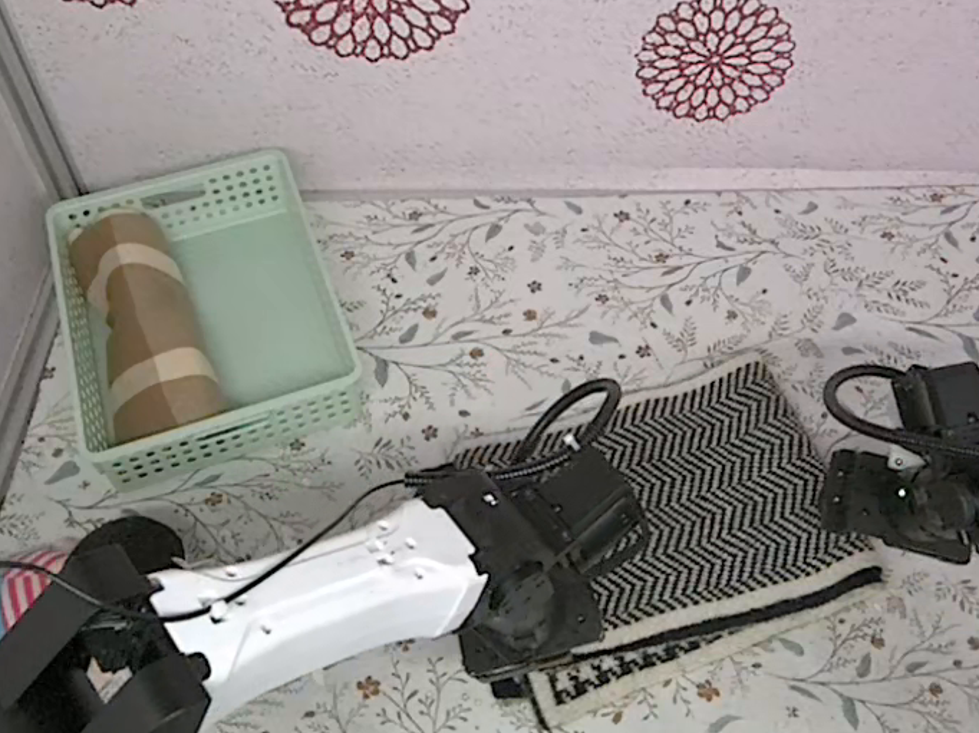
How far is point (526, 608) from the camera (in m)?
0.62
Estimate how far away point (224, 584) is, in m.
0.49
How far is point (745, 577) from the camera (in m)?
0.92
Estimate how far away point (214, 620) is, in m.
0.47
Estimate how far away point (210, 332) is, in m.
1.13
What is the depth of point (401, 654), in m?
0.90
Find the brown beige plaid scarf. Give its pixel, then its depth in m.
(161, 370), 1.003 m
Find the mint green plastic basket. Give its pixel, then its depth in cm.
(198, 319), 116.0 cm
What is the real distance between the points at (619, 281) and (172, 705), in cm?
79.5
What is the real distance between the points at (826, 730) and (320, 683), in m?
0.41
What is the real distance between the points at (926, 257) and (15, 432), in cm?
97.8
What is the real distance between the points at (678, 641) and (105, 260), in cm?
67.4
